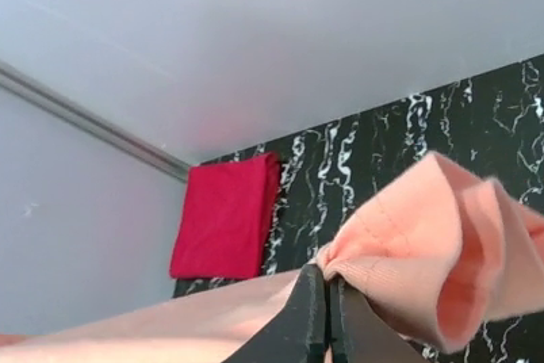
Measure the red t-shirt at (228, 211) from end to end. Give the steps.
Actual size ≈ 21.6 cm
Edge pixels: (215, 277), (238, 162)
Size in the image = √((238 − 215)² + (277 − 162)²) = 117 px
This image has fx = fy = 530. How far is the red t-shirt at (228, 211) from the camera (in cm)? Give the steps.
Distance from the camera = focal length × actual size / size in the image = 530 × 21.6 / 117 = 97.8 cm
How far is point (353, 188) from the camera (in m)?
0.833
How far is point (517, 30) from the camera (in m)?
0.690
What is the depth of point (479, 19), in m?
0.679
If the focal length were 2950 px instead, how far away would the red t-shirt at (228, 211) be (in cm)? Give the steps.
Distance from the camera = focal length × actual size / size in the image = 2950 × 21.6 / 117 = 544.6 cm
